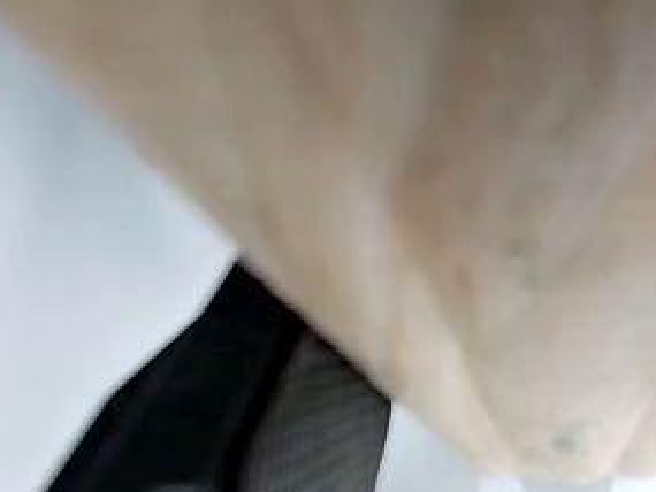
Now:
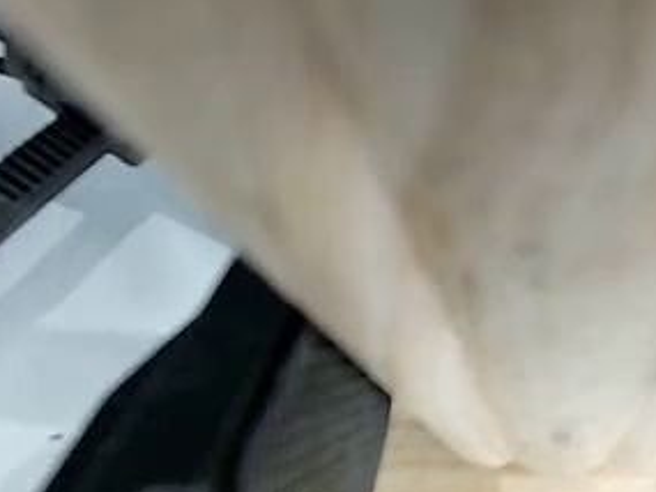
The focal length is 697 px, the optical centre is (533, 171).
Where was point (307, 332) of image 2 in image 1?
on the gripper
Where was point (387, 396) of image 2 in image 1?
on the gripper
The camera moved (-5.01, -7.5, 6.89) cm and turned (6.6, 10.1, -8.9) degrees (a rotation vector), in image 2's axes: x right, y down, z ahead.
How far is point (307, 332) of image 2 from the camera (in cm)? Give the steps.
Same point in image 1: it moves with the camera, so can't triangulate
Depth ≈ 6.3 cm
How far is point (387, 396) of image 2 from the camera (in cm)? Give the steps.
Same point in image 1: it moves with the camera, so can't triangulate
Depth ≈ 7.7 cm
